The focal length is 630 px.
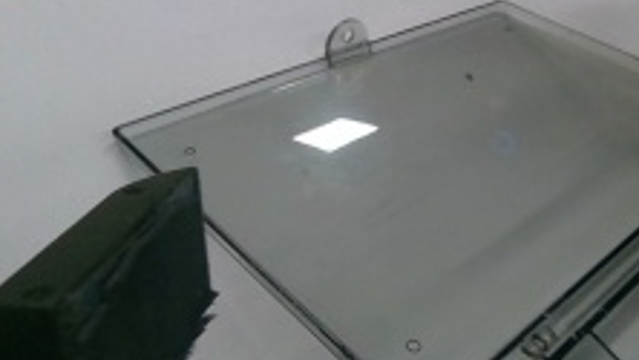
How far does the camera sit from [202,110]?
8.13 inches

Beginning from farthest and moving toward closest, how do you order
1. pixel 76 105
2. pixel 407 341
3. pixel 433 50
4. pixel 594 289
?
pixel 433 50 > pixel 76 105 > pixel 407 341 > pixel 594 289

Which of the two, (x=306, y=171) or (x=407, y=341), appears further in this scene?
(x=306, y=171)

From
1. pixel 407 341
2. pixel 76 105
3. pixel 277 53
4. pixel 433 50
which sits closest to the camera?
pixel 407 341

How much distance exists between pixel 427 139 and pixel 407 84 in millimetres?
27

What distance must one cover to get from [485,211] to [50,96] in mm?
139

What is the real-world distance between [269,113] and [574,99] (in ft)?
0.43

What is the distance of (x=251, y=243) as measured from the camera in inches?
7.04

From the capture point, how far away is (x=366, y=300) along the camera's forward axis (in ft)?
0.57

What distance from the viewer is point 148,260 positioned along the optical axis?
3.23 inches

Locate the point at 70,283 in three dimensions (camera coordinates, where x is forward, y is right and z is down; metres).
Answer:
(0.070, -0.026, 0.011)

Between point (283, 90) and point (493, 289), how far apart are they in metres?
0.10

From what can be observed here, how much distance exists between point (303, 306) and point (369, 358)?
0.02m

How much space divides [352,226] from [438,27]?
116 mm

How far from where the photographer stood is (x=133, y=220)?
0.08 meters

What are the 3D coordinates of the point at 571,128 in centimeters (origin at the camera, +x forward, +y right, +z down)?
(24.2, 10.2, -2.1)

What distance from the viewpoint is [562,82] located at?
260 millimetres

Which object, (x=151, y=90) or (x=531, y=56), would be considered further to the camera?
(x=531, y=56)

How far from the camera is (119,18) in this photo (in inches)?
8.84

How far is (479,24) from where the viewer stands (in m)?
0.27

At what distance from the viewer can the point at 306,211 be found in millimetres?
190

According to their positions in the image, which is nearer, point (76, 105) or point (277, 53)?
point (76, 105)

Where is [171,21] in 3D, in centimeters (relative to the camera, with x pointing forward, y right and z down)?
(23.0, -5.1, -5.6)
